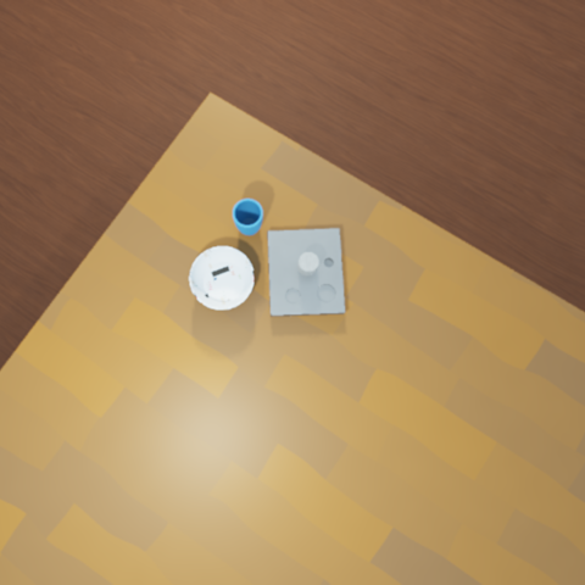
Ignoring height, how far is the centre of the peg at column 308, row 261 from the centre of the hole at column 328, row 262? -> Approximately 3.4 cm.
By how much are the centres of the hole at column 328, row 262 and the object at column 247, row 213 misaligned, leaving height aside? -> Approximately 14.1 cm.
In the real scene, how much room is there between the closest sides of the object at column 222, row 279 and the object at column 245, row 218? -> Approximately 3.1 cm.
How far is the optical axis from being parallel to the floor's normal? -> Approximately 11°.
